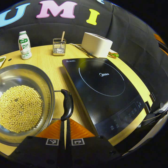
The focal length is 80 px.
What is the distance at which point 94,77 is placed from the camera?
25.1 cm

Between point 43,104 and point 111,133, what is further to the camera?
point 43,104

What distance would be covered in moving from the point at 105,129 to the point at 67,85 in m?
0.209

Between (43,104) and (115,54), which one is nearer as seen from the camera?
(43,104)

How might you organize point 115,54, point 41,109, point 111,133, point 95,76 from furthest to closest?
point 115,54
point 95,76
point 41,109
point 111,133

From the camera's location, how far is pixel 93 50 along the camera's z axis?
17.32 inches

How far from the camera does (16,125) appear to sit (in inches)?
4.25

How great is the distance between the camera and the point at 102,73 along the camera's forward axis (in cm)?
27.7

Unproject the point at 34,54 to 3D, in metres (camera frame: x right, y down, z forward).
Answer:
(-0.299, -0.221, 0.366)

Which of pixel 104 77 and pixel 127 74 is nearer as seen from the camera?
pixel 104 77

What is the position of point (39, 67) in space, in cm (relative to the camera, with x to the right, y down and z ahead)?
(-20.4, -9.5, 30.2)

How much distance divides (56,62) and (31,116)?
1.018ft

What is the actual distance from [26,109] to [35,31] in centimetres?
68.4

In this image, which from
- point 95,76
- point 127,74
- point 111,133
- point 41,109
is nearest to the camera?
point 111,133

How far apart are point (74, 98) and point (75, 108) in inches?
1.51

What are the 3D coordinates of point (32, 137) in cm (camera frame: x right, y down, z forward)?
(-5.2, 7.2, 4.8)

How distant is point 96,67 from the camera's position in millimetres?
289

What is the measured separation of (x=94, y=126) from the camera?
14.9 cm

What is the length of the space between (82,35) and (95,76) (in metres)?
0.623

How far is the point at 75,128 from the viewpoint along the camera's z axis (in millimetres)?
95

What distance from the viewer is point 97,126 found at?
0.497 feet

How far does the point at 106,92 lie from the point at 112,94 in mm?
23

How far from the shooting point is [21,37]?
201mm
